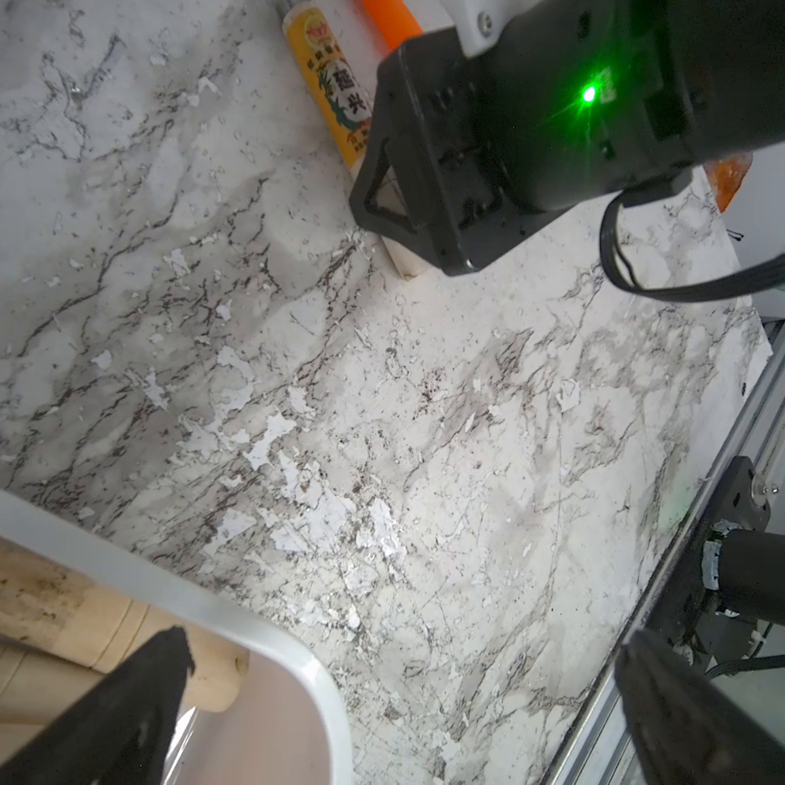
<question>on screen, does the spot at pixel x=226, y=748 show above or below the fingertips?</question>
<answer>below</answer>
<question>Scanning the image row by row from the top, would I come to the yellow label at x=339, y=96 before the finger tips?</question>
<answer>yes</answer>
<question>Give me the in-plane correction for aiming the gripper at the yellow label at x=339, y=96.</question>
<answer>2.6 centimetres left, then 11.4 centimetres up</answer>
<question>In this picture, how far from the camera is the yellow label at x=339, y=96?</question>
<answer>about 21.5 centimetres</answer>
